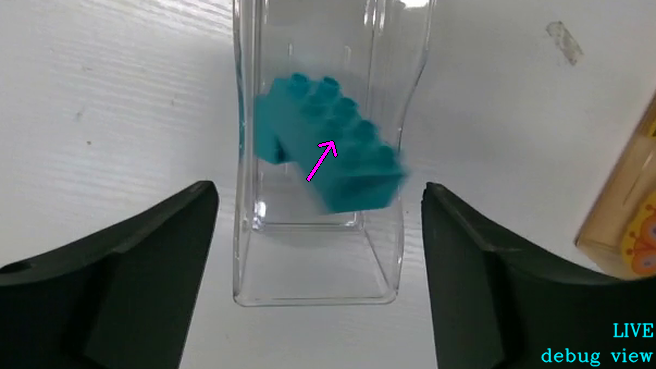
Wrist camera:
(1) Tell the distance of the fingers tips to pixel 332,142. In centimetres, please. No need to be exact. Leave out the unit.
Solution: 3
